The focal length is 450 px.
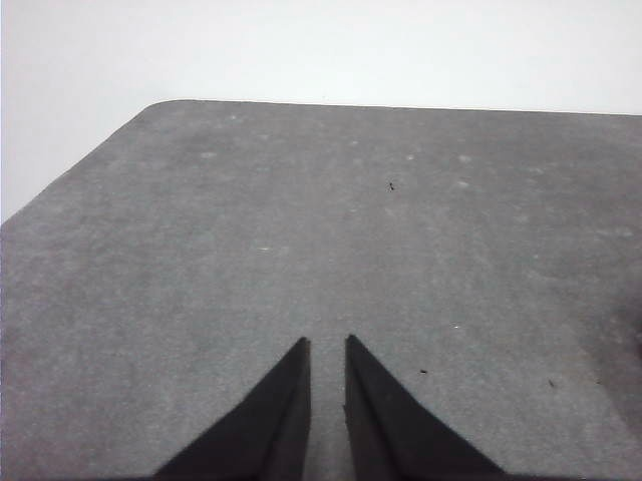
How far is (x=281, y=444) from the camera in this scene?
0.268 feet

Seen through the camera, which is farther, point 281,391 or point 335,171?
point 335,171

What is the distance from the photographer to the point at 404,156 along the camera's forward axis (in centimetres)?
54.1

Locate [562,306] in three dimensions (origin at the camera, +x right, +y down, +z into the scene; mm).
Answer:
(163, 46, 320)

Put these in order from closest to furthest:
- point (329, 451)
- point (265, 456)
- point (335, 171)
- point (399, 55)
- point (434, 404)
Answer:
point (265, 456)
point (329, 451)
point (434, 404)
point (335, 171)
point (399, 55)

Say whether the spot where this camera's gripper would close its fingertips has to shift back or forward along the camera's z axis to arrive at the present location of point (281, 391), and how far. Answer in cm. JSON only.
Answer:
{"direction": "back", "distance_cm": 3.2}

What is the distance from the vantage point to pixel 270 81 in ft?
2.261

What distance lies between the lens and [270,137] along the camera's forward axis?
582 millimetres

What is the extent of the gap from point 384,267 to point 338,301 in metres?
0.055

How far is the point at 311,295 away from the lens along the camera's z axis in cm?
32.3

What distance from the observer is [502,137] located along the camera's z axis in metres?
0.602

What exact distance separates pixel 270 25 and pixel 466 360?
55.5 centimetres

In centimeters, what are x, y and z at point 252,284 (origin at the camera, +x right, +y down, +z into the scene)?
(-5.6, 3.2, 33.3)

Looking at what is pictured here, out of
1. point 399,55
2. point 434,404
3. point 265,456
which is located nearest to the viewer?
point 265,456

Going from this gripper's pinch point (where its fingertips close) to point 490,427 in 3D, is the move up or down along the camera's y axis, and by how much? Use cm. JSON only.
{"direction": "down", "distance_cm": 6.7}

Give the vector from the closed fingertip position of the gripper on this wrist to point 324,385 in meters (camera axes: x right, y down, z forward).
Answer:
(-0.003, 0.052, 0.135)

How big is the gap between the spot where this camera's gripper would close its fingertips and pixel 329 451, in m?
0.126

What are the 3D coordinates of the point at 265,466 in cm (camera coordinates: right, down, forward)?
(-1.0, 3.6, 7.2)

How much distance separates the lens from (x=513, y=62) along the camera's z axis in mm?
671

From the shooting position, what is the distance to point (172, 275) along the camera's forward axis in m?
0.338

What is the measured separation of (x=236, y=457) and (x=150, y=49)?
2.329 feet

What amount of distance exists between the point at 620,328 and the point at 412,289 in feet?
0.448

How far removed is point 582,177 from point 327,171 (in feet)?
0.913

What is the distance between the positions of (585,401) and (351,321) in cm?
14.1

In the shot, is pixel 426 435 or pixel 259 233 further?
pixel 259 233

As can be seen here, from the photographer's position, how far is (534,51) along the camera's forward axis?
0.662m

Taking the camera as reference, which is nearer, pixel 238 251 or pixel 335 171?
pixel 238 251
